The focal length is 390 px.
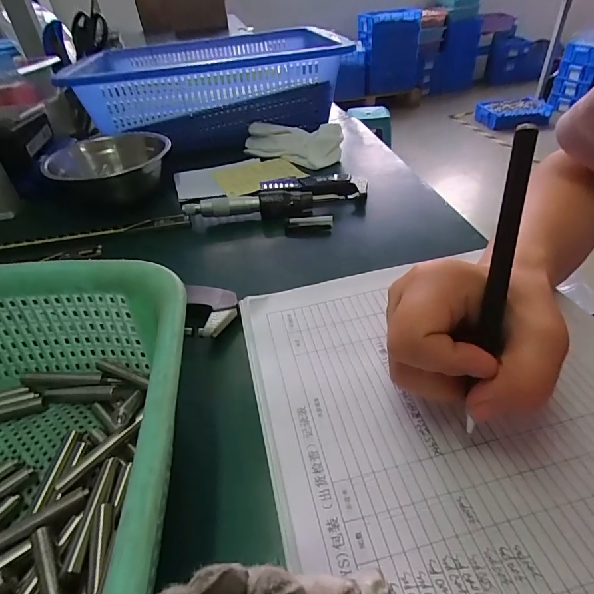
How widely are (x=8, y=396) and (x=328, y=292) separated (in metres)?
0.204

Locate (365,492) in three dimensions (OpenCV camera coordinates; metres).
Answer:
(0.031, 0.089, 0.179)

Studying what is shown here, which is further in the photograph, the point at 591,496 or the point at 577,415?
the point at 577,415

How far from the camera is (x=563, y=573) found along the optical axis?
0.150 meters

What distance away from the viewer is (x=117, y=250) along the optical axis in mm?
371

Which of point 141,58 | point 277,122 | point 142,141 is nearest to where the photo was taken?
point 142,141

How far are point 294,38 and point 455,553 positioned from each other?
676mm

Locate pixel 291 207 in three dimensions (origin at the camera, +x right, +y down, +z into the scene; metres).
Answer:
(-0.005, -0.085, 0.374)

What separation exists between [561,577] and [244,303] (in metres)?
0.217

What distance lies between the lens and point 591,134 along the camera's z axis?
0.245 metres

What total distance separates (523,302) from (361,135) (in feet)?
1.337

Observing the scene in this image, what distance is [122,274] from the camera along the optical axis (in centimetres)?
20.0

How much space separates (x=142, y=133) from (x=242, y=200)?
0.174 meters

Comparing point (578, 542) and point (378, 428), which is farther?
point (378, 428)

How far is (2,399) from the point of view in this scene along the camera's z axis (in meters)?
0.219

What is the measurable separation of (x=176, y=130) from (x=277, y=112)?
0.126m

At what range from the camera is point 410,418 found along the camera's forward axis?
0.206m

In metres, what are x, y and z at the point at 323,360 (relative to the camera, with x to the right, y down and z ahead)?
(0.016, 0.039, 0.240)

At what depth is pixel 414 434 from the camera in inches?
7.81

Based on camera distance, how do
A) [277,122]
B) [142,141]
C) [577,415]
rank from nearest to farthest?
[577,415] → [142,141] → [277,122]

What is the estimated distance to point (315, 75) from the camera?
0.467m

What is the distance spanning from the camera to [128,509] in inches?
4.49

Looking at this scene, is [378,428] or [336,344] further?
[336,344]
